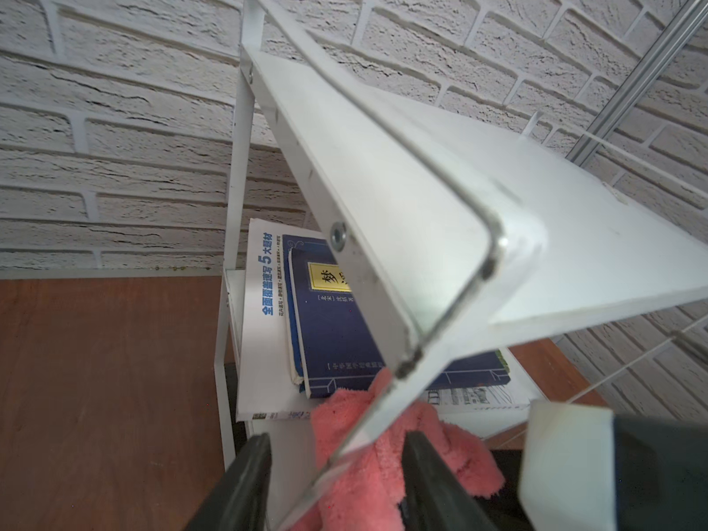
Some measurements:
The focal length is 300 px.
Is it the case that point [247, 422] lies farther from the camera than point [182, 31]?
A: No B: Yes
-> A
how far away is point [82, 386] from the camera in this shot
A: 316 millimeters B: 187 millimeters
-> A
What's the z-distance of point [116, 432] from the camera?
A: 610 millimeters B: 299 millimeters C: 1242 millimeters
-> B
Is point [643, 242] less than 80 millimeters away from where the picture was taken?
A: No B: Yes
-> A
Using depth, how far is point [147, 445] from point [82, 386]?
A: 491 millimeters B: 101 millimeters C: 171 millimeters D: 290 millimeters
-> B
